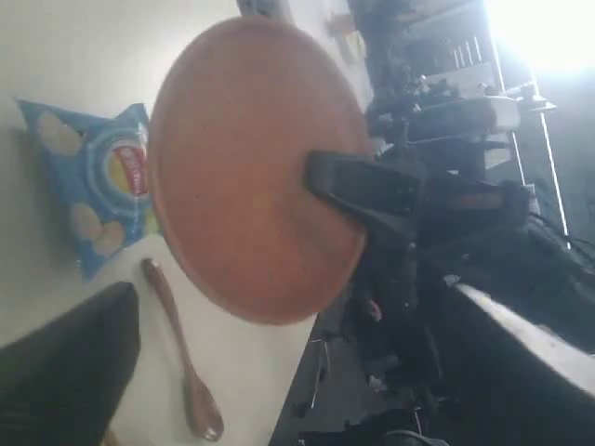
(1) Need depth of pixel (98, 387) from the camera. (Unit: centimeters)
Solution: 9.6 cm
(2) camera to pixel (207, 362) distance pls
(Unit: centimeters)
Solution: 47.2 cm
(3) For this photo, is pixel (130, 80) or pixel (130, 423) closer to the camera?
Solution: Pixel (130, 423)
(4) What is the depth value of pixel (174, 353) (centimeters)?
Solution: 42.7 cm
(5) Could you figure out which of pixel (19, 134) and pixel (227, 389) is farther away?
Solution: Pixel (227, 389)
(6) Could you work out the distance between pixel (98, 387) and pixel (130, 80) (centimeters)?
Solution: 44.3 cm
